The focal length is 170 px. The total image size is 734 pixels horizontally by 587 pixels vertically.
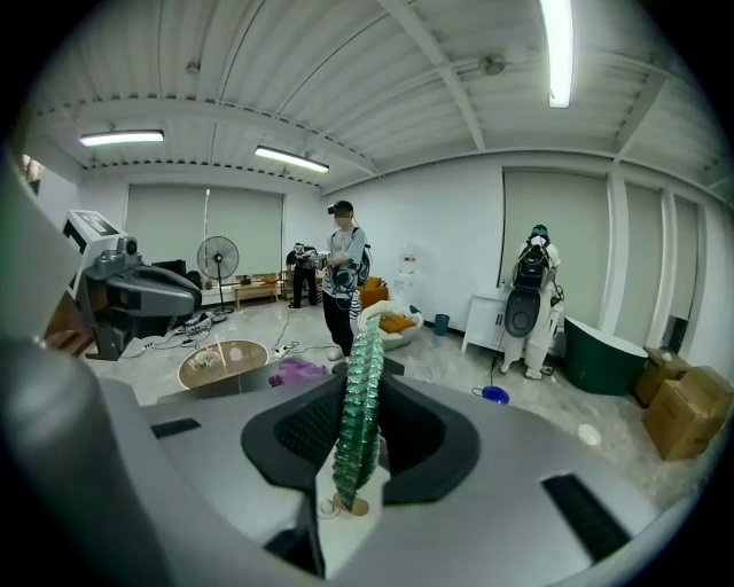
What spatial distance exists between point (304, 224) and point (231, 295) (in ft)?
7.96

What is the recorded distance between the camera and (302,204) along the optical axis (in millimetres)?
3978

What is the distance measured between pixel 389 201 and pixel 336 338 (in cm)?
258.5

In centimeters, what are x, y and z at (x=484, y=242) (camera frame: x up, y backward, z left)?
(67.1, -209.6, -163.4)

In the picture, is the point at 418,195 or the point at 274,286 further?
the point at 274,286

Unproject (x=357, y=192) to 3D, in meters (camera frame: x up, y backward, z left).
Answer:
(2.139, -3.461, 0.202)

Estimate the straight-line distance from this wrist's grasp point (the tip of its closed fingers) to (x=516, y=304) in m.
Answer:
1.86

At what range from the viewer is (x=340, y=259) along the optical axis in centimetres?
151.1

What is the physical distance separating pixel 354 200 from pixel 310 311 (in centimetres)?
253.6

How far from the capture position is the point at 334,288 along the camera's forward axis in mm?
1605

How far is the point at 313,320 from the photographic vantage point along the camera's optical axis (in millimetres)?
2859

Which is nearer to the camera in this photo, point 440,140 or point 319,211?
point 440,140

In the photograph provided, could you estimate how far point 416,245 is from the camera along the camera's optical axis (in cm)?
263.1

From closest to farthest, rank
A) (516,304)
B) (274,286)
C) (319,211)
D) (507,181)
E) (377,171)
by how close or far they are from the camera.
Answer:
(516,304)
(507,181)
(377,171)
(274,286)
(319,211)

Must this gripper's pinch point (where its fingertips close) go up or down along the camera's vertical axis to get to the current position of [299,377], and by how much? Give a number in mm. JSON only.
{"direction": "down", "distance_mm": 169}

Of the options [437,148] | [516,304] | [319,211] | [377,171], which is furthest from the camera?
[319,211]

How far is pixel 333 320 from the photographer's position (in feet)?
5.65

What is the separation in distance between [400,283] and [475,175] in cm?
199.0

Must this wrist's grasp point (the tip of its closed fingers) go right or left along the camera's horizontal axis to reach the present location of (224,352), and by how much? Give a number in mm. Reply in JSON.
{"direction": "left", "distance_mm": 1020}

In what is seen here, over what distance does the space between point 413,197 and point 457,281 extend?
5.130 feet

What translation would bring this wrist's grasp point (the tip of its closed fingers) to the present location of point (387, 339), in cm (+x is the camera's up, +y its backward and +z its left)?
(-50.4, -181.1, -23.9)

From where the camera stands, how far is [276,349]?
1.91m

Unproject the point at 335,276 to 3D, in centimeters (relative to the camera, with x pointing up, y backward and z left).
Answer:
(12.8, -157.5, 28.6)

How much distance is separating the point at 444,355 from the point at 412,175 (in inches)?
112.65

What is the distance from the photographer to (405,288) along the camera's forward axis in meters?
2.62

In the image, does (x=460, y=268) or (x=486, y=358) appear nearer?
(x=486, y=358)

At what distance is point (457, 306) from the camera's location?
8.019ft
